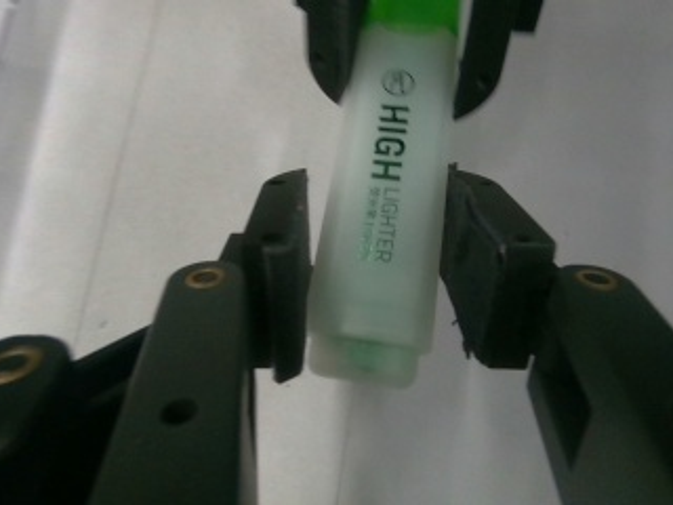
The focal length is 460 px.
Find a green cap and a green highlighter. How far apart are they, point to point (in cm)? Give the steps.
Green cap: pixel (423, 19), depth ≈ 9.6 cm
Green highlighter: pixel (373, 283), depth ≈ 7.8 cm
Gap across the image ≈ 5.6 cm
Depth gap = 9.6 - 7.8 = 1.8 cm
Total distance = sqrt(gap across the image^2 + depth gap^2) = sqrt(5.6^2 + 1.8^2) = 5.9 cm
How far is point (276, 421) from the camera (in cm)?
13.5
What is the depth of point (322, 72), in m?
0.104
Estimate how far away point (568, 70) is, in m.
0.145
